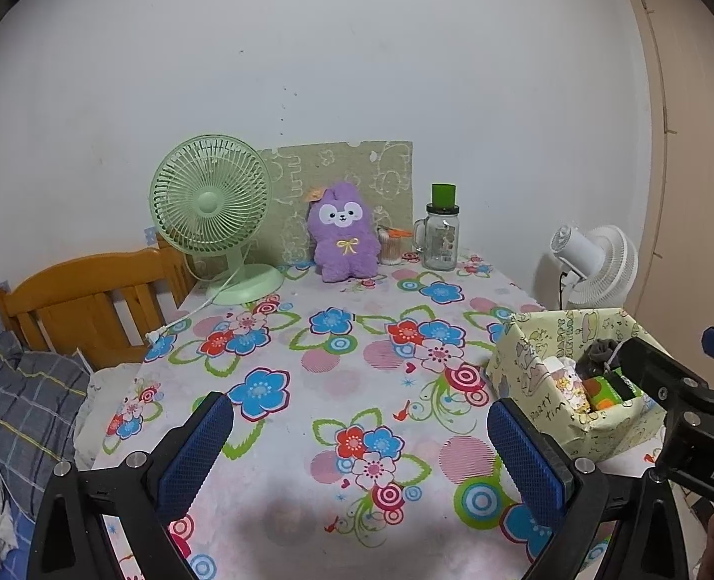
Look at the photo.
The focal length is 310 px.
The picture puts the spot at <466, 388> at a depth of three hundred thirty-eight millimetres.
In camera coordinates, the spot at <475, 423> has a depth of two hundred ninety millimetres.
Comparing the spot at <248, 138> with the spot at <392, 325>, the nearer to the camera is the spot at <392, 325>.
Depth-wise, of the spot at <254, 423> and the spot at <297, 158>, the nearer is the spot at <254, 423>.
